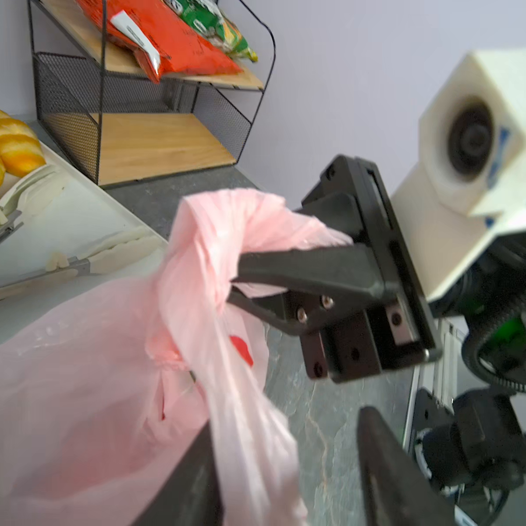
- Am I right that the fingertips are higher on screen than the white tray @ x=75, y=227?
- No.
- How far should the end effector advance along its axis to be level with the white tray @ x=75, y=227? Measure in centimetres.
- 29 cm.
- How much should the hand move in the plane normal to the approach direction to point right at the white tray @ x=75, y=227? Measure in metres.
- Left by 0.26 m, down by 0.04 m.
